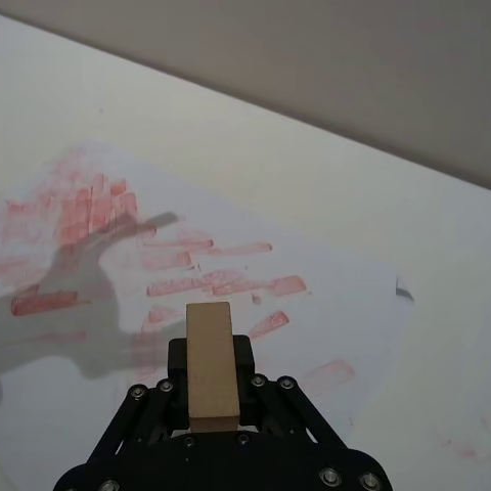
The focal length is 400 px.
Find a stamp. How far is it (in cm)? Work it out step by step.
Pixel: (210, 339)
Opposite edges: (186, 368), (235, 366)
Span in the image = sqrt((235 - 186)**2 + (368 - 366)**2) = 49 px
Real span ~ 1.8 cm
Distance = focal length * real span / span in the image = 400 * 1.8 / 49 = 14.7 cm
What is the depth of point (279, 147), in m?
0.33
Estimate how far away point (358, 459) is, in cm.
10.1
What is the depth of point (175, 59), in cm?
39.7
